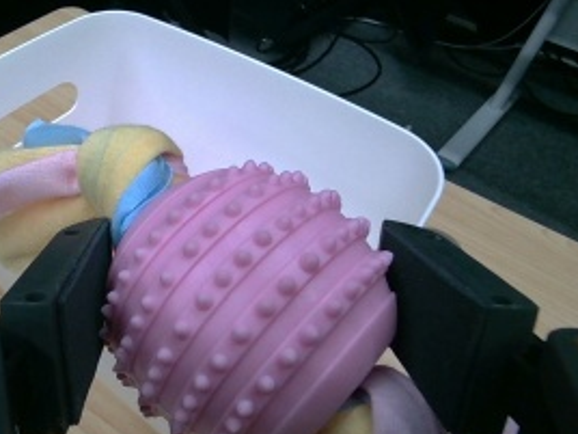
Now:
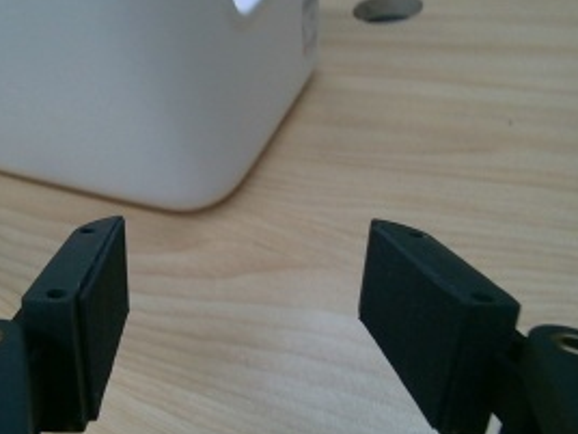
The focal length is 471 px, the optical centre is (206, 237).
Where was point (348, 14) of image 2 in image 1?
hidden
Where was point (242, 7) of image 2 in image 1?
hidden
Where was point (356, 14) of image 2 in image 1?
hidden
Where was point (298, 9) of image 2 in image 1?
hidden
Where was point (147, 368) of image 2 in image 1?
out of view
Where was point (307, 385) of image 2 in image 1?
out of view
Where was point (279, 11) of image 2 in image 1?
hidden
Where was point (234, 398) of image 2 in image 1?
out of view
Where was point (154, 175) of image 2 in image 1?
out of view
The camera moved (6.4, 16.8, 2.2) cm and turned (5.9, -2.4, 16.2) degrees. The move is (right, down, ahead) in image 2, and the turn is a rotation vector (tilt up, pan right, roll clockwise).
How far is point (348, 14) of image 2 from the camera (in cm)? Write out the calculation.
In image 1: hidden, so can't triangulate
Depth ≈ 35.5 cm
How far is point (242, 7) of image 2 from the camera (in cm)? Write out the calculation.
In image 1: hidden, so can't triangulate
Depth ≈ 19.1 cm
